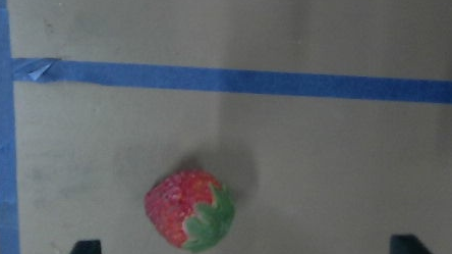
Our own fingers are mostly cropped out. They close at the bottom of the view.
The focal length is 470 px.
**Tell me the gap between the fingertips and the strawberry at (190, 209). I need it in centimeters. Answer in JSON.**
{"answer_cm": 3.0}

